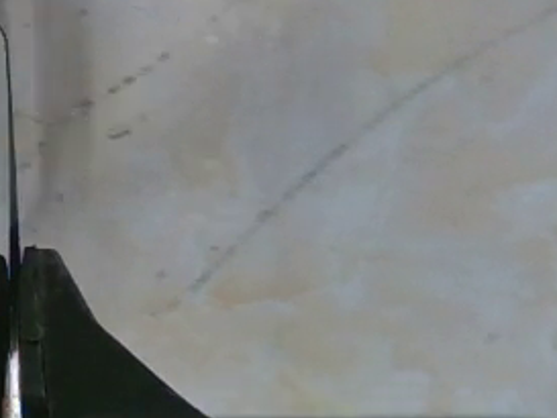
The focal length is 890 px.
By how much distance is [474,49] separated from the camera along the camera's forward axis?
15.9 cm

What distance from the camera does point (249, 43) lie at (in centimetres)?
14.8

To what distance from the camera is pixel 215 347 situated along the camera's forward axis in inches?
6.86

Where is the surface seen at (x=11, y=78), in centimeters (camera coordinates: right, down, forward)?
(-4.4, -2.1, 14.0)

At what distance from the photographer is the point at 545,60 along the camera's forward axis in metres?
0.163

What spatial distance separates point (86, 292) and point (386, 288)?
0.184ft

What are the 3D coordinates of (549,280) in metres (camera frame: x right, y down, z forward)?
(0.049, 0.013, 0.185)

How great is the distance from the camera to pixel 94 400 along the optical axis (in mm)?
84

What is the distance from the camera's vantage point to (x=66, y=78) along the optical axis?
14.2 centimetres

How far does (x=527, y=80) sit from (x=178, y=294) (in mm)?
71

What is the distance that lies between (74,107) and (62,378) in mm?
67

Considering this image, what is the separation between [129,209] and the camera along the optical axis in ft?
0.513

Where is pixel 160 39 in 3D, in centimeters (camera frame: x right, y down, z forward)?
(-1.9, -2.8, 14.4)

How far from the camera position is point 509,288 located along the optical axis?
0.184m

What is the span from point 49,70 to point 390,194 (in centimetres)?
6.5

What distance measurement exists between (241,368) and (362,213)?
3.9 cm

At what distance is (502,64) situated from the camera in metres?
0.161
